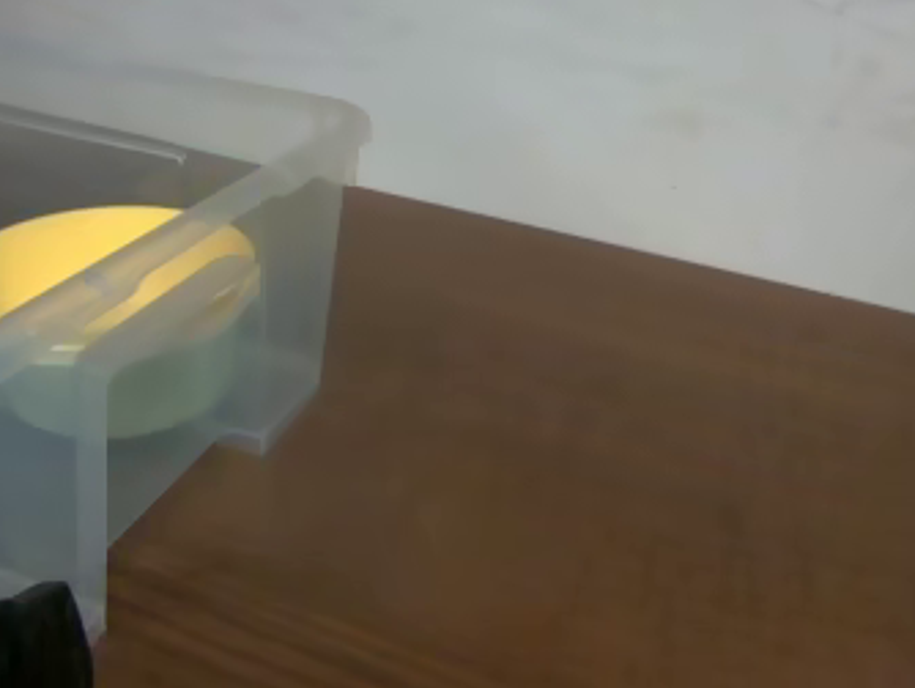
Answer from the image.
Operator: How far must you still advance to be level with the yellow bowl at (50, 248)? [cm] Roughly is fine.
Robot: 31cm
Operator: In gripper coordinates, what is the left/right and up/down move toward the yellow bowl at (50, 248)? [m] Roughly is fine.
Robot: left: 0.21m and down: 0.07m
